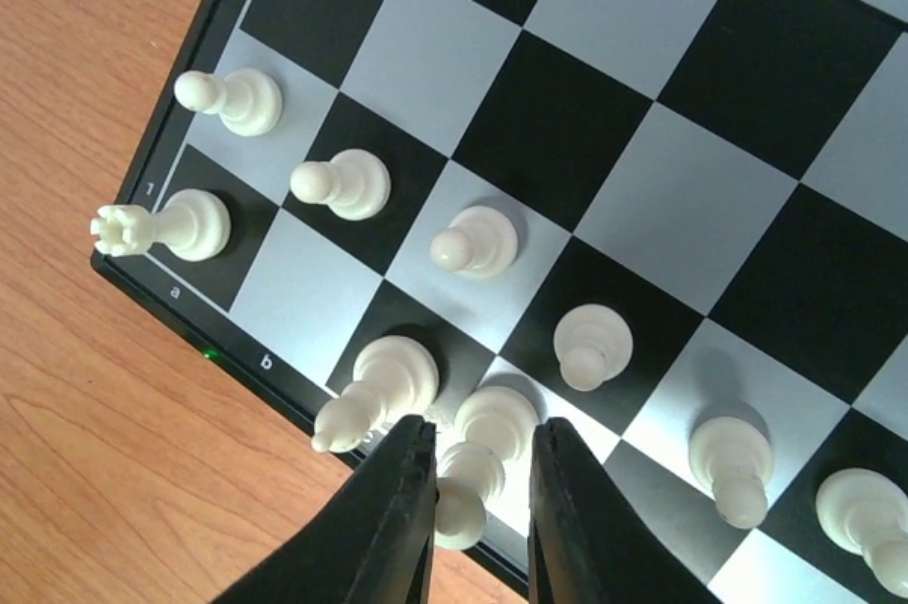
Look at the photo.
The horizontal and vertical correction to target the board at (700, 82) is 4.1 centimeters right and 4.7 centimeters up.
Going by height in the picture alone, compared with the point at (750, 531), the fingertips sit higher.
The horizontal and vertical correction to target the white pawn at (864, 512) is 6.8 centimeters right and 2.0 centimeters down.
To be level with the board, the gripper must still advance 4.8 centimeters.
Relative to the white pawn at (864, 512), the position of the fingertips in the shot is higher.
